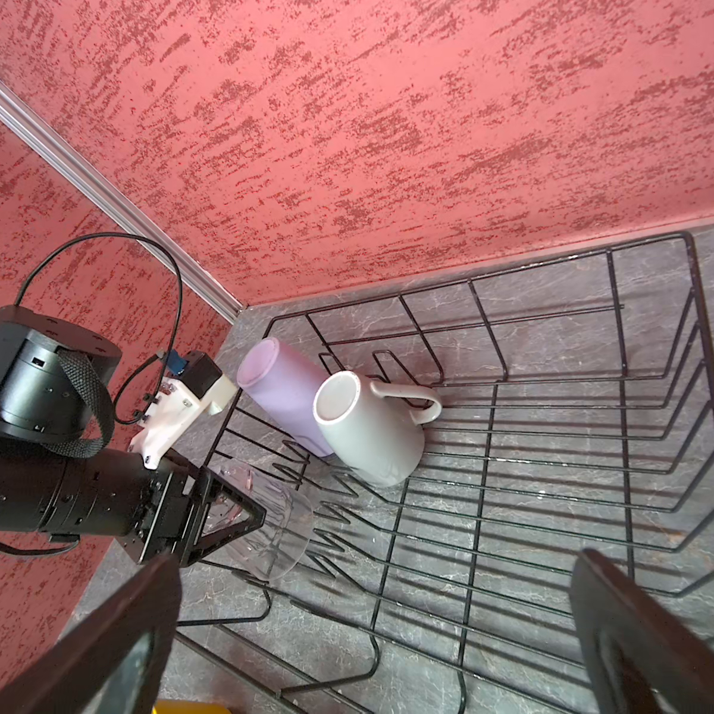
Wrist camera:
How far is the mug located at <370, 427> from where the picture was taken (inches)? It's roughly 14.1 in from the lens.
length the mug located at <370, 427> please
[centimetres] About 11.9 cm.
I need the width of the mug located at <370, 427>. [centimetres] It measures about 8.2 cm.
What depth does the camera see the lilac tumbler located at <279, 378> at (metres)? The lilac tumbler located at <279, 378> sits about 0.409 m away.
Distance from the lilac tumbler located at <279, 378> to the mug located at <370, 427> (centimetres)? Around 11.3 cm, point to point.
